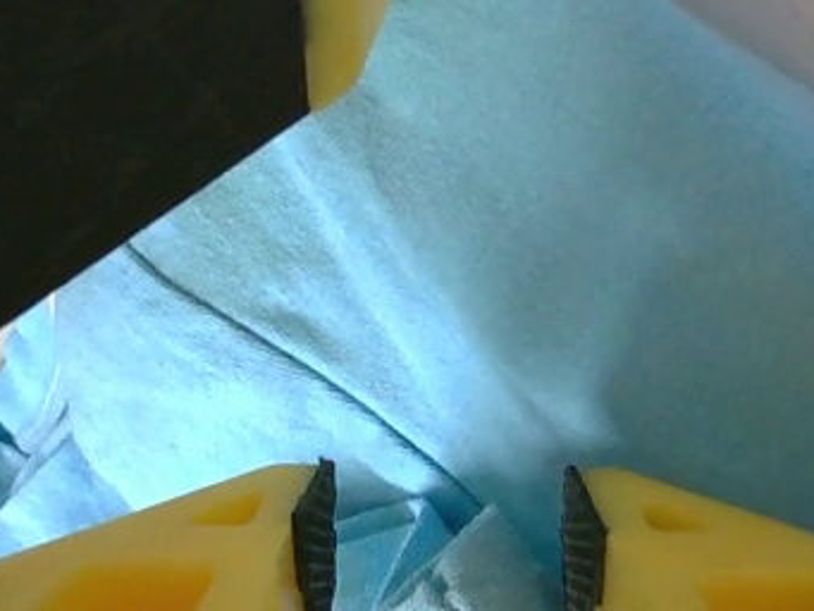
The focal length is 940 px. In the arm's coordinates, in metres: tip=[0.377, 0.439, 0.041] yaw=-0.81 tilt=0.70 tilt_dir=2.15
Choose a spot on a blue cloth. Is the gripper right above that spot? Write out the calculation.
Blue cloth: at (576, 237)
Going straight down, the gripper lands at: (562, 416)
Error right in the picture: about -0.001 m
Error up in the picture: about 0.021 m
Picture right, in the arm's axes = (cos(yaw), sin(yaw)) = (cos(-0.81), sin(-0.81)) = (0.689, -0.724)
Picture up, in the arm's axes = (-sin(yaw), cos(yaw)) = (0.724, 0.689)
Move = error right * picture right + error up * picture up = -0.001 * (0.689, -0.724) + 0.021 * (0.724, 0.689) = (0.015, 0.015) m
Target = tip + move = (0.377, 0.439) + (0.015, 0.015) = (0.392, 0.454) m
Distance to move = sqrt(0.015^2 + 0.015^2) = 0.021 m
Lined up (within 0.02 m)? 0.021 >= 0.02, so no
